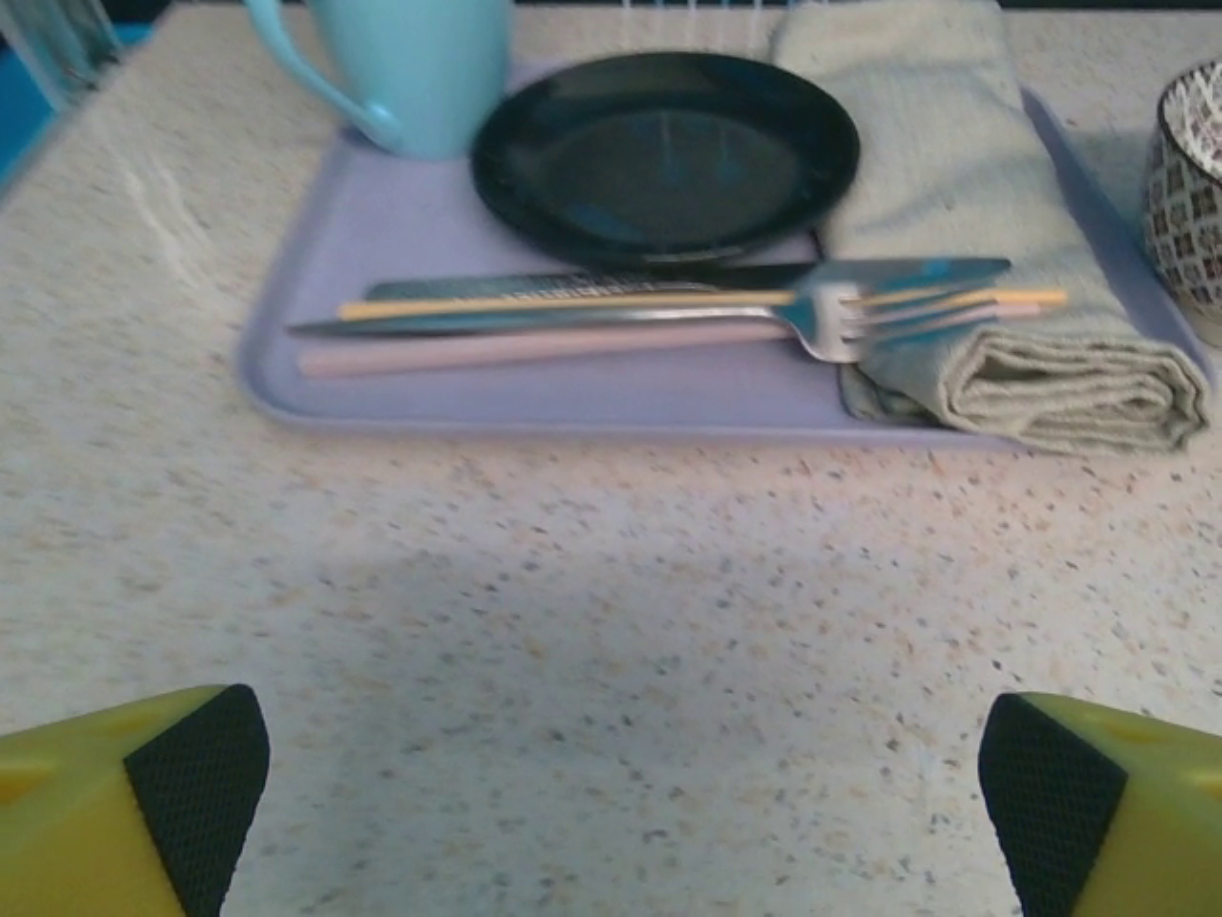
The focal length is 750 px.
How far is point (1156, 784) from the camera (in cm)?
6.7
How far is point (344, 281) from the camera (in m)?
0.267
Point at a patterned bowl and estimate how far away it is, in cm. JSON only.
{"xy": [1188, 191], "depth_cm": 22.0}
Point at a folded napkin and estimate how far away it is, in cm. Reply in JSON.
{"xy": [955, 191], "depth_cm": 27.4}
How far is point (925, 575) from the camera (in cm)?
20.3
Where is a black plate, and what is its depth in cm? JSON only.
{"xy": [665, 153], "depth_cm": 29.7}
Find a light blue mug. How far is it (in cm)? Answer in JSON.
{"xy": [411, 67], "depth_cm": 28.1}
